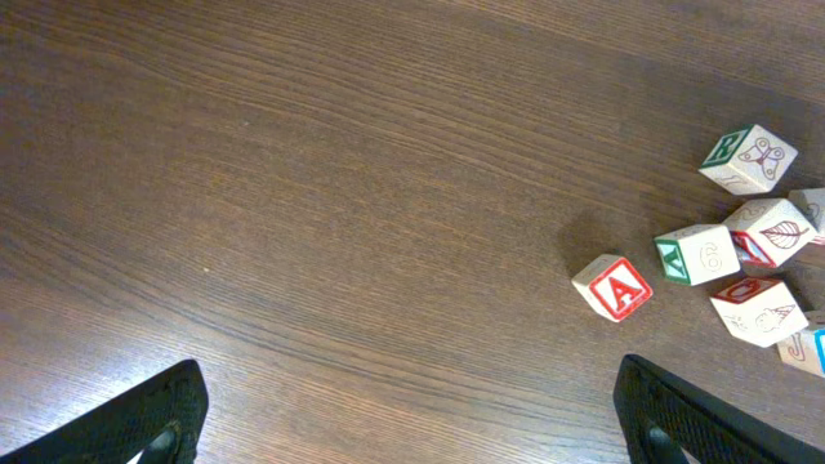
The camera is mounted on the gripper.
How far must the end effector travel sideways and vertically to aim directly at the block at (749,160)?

right: 20.3 cm / up: 0.2 cm

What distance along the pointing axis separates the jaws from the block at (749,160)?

17.3 cm

